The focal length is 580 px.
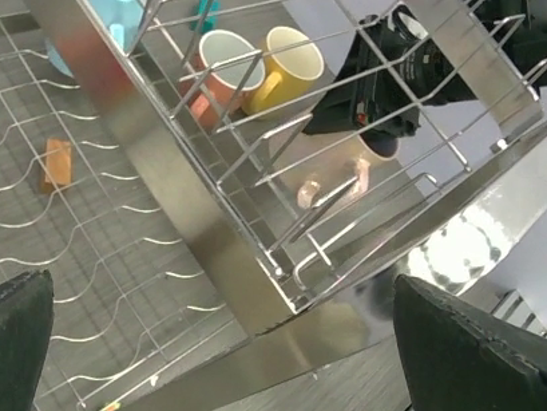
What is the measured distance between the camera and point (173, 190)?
0.203 metres

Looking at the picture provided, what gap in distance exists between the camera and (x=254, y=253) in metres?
0.191

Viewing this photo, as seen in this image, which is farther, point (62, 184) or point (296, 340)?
point (62, 184)

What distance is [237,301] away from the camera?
20.4cm

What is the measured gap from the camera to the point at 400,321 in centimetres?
14.7

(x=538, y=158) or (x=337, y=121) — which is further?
(x=337, y=121)

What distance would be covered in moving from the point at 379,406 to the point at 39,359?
58.3 centimetres

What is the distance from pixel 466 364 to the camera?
106 mm

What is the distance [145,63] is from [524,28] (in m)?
0.438

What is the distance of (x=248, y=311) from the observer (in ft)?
0.667

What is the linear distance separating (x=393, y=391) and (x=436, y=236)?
54.8 centimetres

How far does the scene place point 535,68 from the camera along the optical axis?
41.1cm

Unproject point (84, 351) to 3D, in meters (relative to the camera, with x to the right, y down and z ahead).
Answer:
(-0.171, 0.132, 0.510)

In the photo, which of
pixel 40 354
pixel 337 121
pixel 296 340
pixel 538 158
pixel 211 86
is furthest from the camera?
pixel 211 86

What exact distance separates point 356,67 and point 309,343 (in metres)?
0.384

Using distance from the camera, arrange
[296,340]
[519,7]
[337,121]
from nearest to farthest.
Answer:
[296,340] < [519,7] < [337,121]

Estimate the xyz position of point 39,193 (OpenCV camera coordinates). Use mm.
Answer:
(-232, -12, 555)

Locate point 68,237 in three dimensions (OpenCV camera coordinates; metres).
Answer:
(-0.201, 0.031, 0.551)

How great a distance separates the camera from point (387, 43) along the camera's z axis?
51.1 centimetres

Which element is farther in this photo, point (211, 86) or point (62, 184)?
point (211, 86)

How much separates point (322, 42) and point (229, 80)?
0.308 meters

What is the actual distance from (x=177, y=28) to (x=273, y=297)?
643 mm

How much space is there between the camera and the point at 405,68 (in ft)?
1.624
